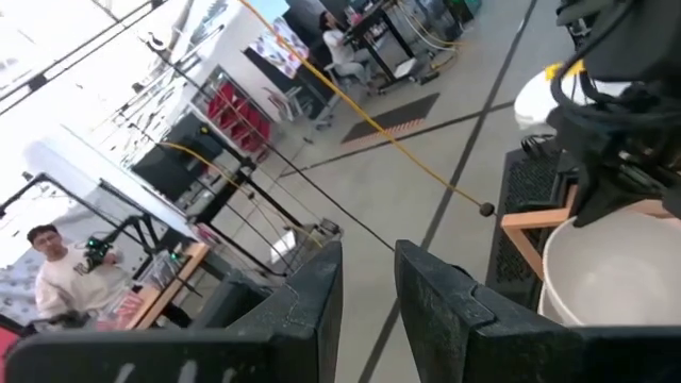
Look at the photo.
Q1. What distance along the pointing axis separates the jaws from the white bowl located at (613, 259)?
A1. approximately 244 millimeters

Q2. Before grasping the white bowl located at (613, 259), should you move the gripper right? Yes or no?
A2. yes

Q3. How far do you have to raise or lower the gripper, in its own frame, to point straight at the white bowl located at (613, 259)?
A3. down: 146 millimeters

